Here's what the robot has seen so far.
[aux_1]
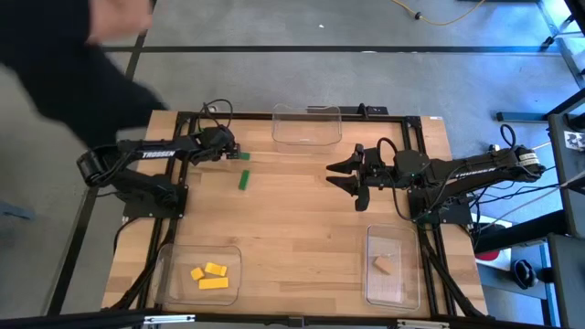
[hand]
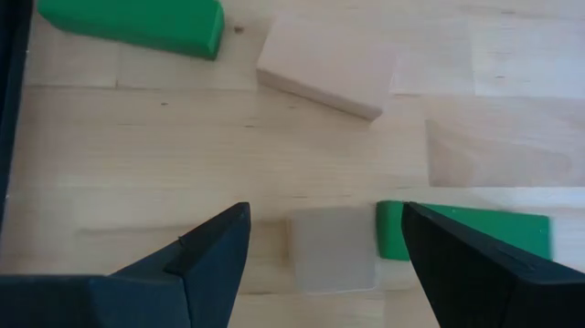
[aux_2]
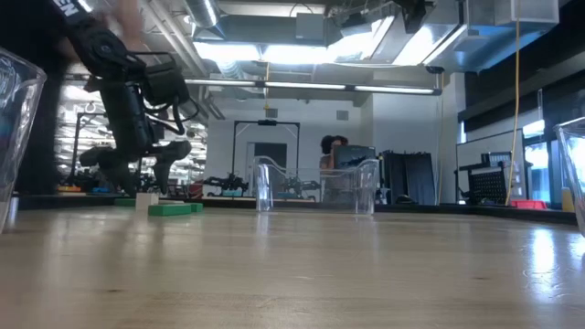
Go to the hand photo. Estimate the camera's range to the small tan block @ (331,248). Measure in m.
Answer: about 0.141 meters
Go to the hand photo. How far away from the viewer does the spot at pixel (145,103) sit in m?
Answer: about 0.139 meters
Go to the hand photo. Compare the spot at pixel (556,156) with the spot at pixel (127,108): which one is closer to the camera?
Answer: the spot at pixel (127,108)
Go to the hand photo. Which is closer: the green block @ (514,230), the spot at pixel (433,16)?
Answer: the green block @ (514,230)
